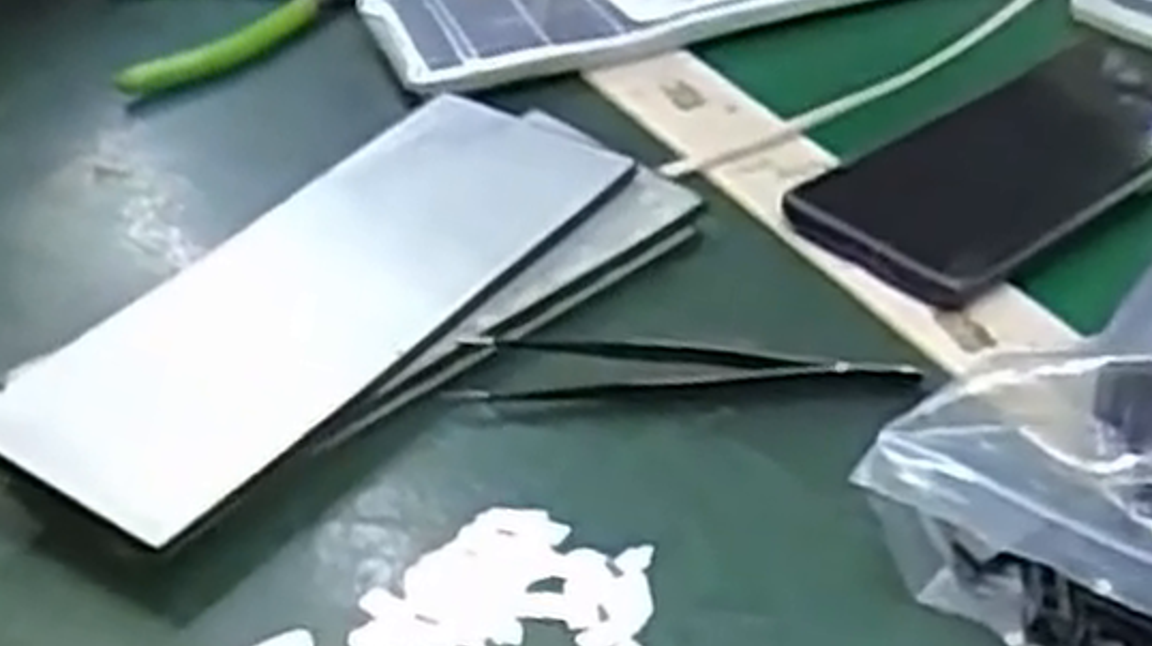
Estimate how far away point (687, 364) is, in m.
0.462
